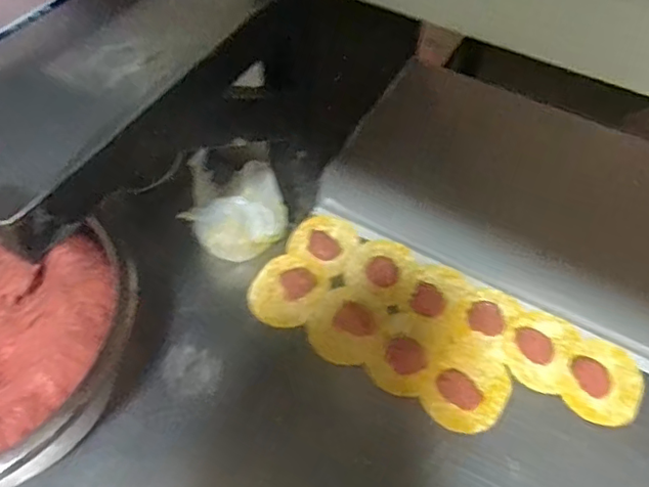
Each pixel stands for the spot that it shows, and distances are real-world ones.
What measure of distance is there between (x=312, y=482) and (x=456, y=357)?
0.591 ft

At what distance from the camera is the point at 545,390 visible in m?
0.562

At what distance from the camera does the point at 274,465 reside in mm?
531

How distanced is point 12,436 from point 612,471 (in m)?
0.488

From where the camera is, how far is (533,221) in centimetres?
84.4

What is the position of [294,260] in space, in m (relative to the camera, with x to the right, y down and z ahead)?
(-0.033, 0.018, 0.638)

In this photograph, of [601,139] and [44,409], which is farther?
[601,139]

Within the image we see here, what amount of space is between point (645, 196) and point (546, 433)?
41.7cm

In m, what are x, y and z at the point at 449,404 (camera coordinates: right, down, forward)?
(0.117, 0.151, 0.552)

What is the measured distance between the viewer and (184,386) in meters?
0.556

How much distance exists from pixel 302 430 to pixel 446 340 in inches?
6.56

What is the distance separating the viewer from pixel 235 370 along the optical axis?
1.873ft

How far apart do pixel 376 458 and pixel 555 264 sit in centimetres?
44.8

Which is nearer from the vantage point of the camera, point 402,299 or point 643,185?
point 402,299

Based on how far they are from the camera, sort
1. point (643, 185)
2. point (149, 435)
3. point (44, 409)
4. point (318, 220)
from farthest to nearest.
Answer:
point (643, 185) > point (318, 220) > point (149, 435) > point (44, 409)

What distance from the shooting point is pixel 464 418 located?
21.46 inches

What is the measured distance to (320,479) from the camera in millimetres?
523

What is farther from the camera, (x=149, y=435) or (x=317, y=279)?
(x=317, y=279)

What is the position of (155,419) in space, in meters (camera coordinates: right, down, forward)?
(-0.155, 0.161, 0.538)

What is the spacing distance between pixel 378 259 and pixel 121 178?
0.923 ft

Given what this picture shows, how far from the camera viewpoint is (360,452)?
533 mm

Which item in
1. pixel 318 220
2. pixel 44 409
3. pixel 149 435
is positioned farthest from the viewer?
pixel 318 220

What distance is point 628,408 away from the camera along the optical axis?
21.72 inches
